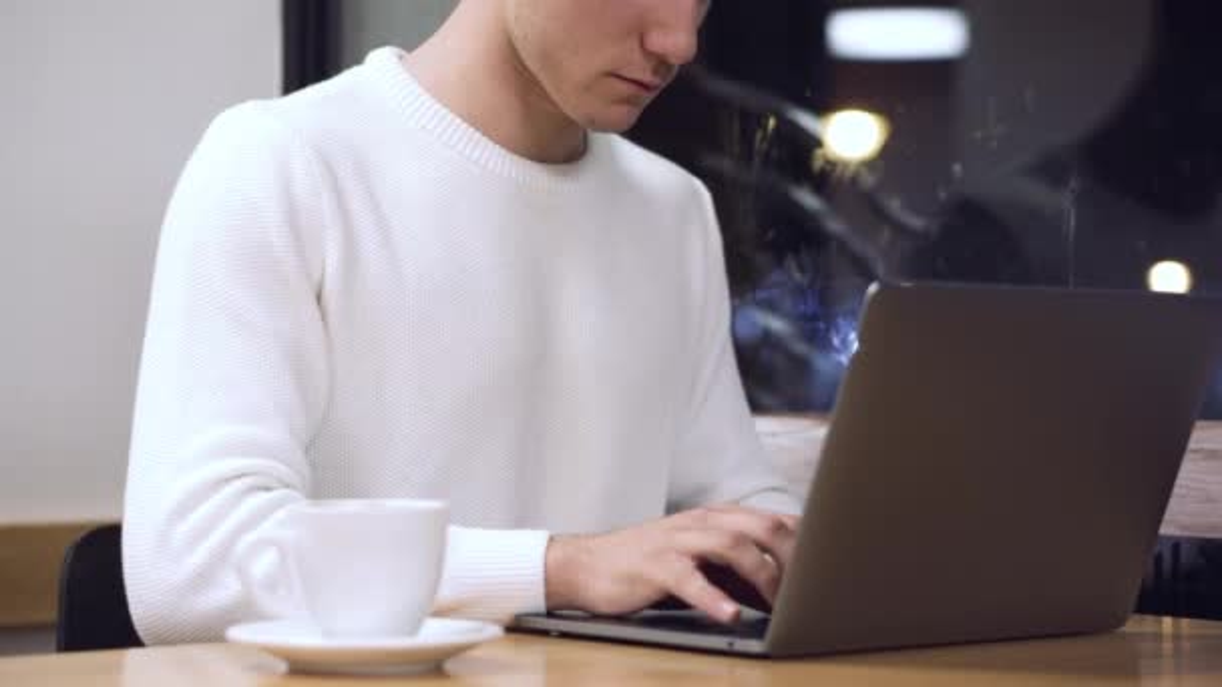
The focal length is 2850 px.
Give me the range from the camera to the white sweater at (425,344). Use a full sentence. Looking through the camera, the white sweater at (425,344) is about 2.13 metres away.
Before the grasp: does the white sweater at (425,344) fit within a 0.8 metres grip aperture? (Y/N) Y
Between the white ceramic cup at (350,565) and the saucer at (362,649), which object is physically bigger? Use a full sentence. Out of the saucer at (362,649) and the white ceramic cup at (350,565), the one that is bigger in person is the saucer.
